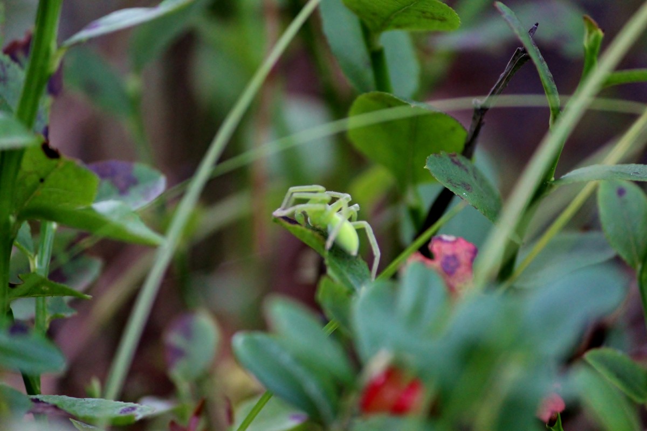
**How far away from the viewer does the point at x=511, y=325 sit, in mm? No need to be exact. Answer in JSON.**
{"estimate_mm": 105}

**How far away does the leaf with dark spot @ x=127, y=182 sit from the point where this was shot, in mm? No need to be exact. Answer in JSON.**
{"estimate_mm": 169}

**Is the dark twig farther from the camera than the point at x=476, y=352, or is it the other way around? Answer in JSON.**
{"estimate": "dark twig"}

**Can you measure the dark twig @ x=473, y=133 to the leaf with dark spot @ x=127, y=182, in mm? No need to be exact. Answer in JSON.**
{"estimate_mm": 63}

